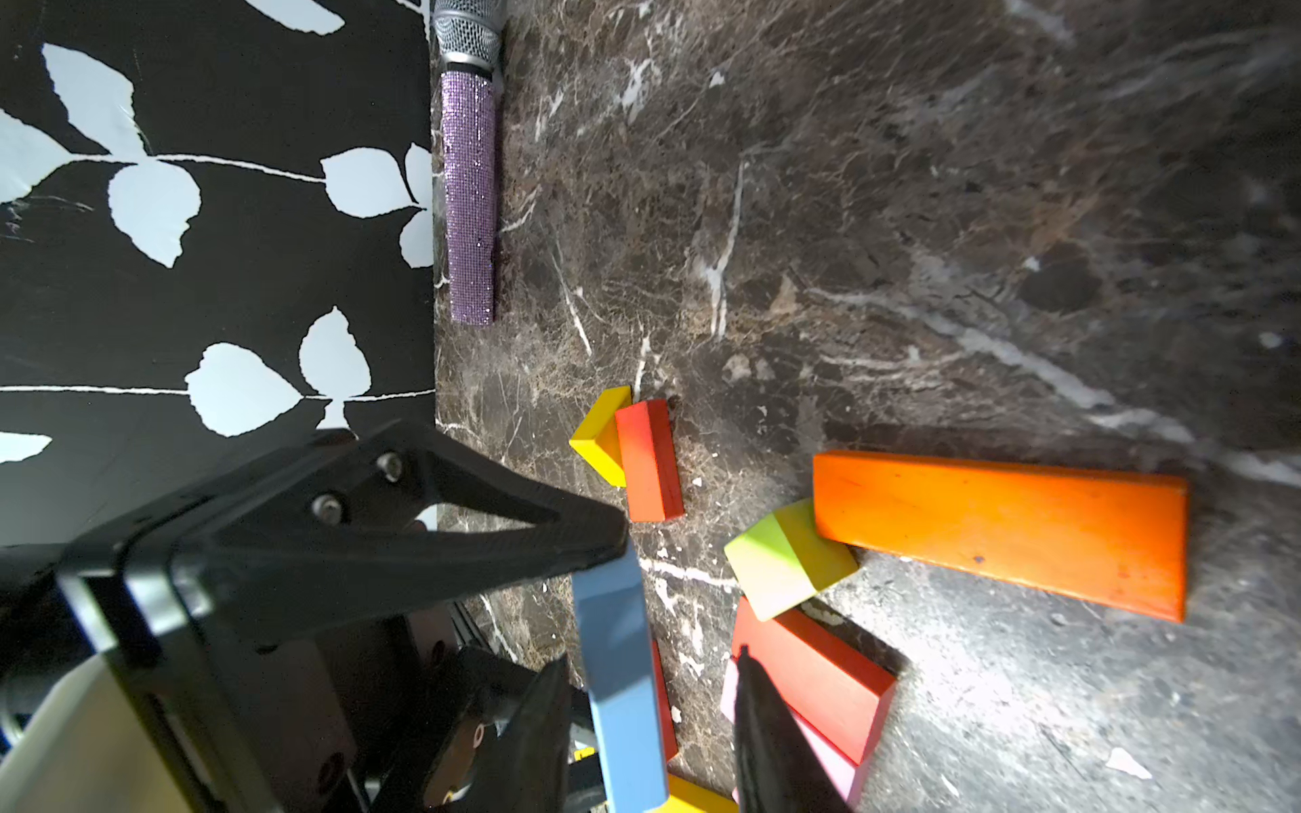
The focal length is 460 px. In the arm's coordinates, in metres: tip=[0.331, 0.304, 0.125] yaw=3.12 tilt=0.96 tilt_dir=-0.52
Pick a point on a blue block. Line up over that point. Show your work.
Blue block: pixel (607, 588)
Where the gripper would land: (657, 673)
Error right in the image ≈ -0.006 m
Error up in the image ≈ 0.017 m
Image right, in the arm's axes = (cos(yaw), sin(yaw)) = (cos(3.12), sin(3.12)) = (-1.000, 0.022)
Image up, in the arm's axes = (-sin(yaw), cos(yaw)) = (-0.022, -1.000)
Move = error right · image right + error up · image up = -0.006 · (-1.000, 0.022) + 0.017 · (-0.022, -1.000) = (0.006, -0.017) m
New position = tip + move = (0.331, 0.304) + (0.006, -0.017) = (0.337, 0.287) m
Distance to move = √(0.006² + (-0.017)²) = 0.018 m
Lined up before the move (within 0.02 m)? 0.018 < 0.02, so yes
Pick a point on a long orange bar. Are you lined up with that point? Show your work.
Long orange bar: pixel (1072, 532)
Where the gripper would land: (657, 673)
Error right in the image ≈ 0.049 m
Error up in the image ≈ 0.024 m
Image right, in the arm's axes = (cos(yaw), sin(yaw)) = (cos(3.12), sin(3.12)) = (-1.000, 0.022)
Image up, in the arm's axes = (-sin(yaw), cos(yaw)) = (-0.022, -1.000)
Move = error right · image right + error up · image up = 0.049 · (-1.000, 0.022) + 0.024 · (-0.022, -1.000) = (-0.050, -0.023) m
New position = tip + move = (0.331, 0.304) + (-0.050, -0.023) = (0.281, 0.281) m
Distance to move = √((-0.050)² + (-0.023)²) = 0.055 m
Lined up (within 0.02 m)? 0.055 ≥ 0.02, so no
